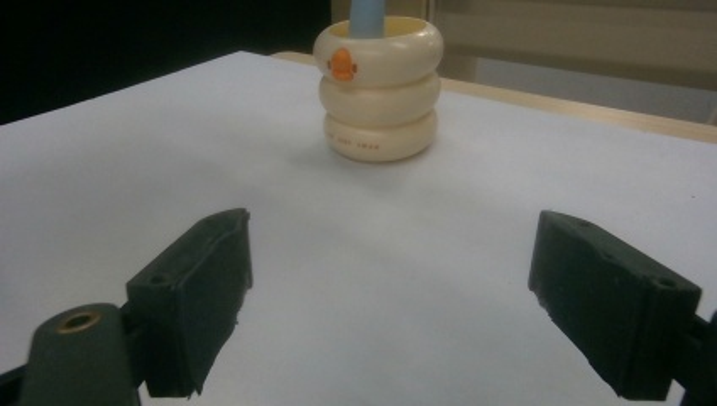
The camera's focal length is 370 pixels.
> Tell me the width of the cream ringed holder in the real world.
My estimate is 9.6 cm.
> Give me the range from the camera to the orange round emblem.
I'd say 26.5 cm.
> At what distance from the camera does the cream ringed holder appear?
Close to 27.4 cm.
